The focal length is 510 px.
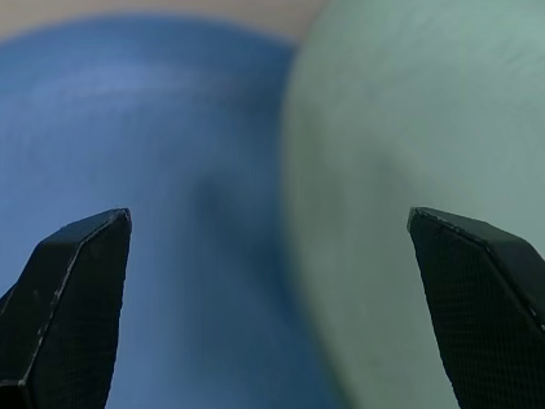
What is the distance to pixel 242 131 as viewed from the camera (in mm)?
166

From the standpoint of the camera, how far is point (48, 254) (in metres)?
0.07

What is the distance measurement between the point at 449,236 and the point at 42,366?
6.8cm

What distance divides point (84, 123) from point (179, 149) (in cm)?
3.1

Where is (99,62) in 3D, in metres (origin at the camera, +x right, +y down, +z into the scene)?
(-0.056, -0.046, 0.160)

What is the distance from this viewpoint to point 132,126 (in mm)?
162

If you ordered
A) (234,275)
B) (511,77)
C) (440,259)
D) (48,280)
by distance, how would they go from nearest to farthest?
1. (48,280)
2. (440,259)
3. (234,275)
4. (511,77)

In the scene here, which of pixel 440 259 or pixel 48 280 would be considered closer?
pixel 48 280

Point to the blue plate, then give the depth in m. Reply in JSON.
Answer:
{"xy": [71, 128], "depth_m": 0.156}

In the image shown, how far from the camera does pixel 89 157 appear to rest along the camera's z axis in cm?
15.5

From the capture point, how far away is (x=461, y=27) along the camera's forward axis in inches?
7.50

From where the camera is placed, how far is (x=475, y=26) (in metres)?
0.19

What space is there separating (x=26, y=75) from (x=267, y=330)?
107mm

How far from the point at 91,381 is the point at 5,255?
0.08 meters

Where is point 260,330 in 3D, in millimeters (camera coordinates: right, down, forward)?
(-3, 34, 139)

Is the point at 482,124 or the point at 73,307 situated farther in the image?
the point at 482,124

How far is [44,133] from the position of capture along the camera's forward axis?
0.502ft

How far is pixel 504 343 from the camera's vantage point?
7.5 centimetres
